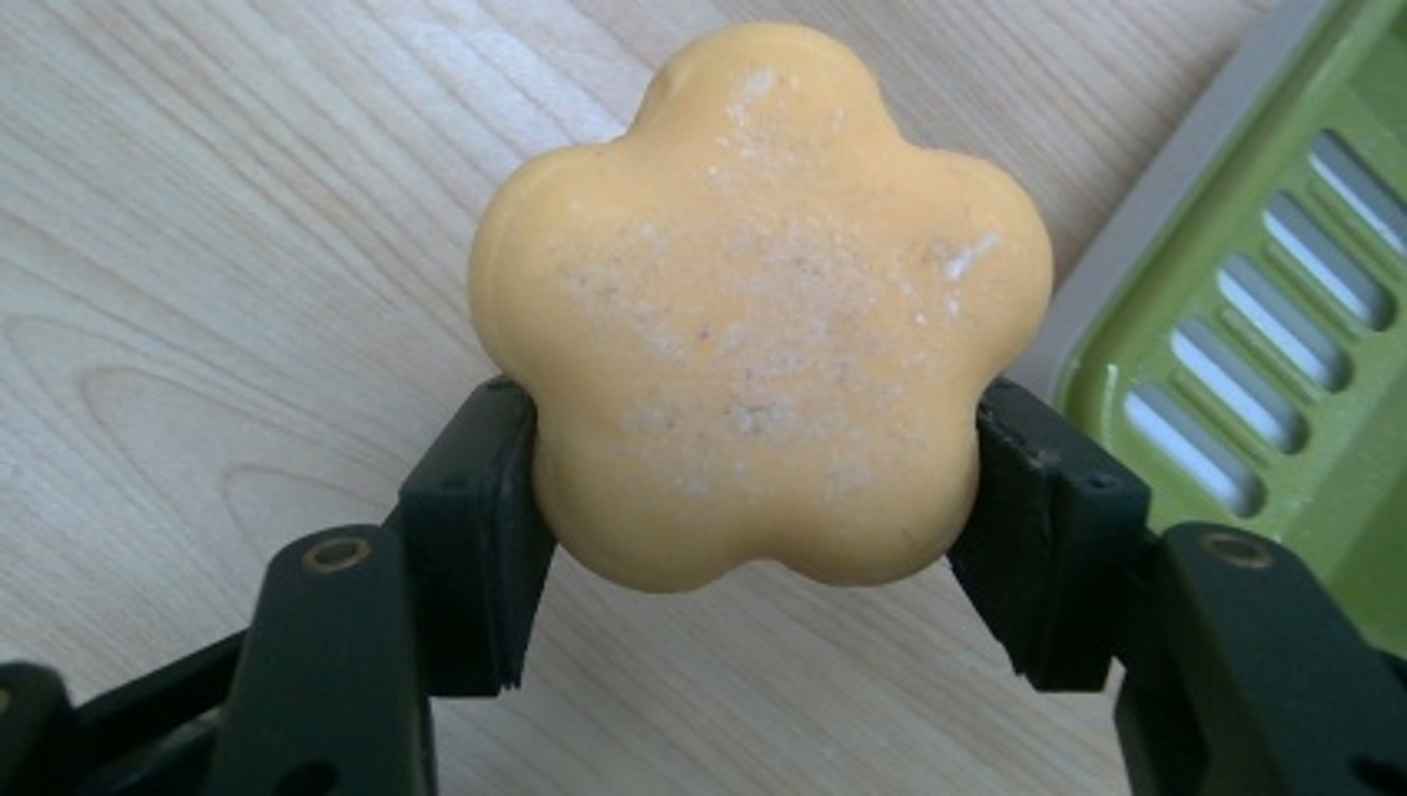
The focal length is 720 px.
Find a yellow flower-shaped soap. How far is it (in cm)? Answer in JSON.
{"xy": [758, 306], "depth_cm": 7.0}
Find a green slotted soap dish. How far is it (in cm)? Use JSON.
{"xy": [1275, 333], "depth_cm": 15.9}
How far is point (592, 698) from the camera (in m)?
0.145
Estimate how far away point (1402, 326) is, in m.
0.162
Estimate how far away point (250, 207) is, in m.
0.133
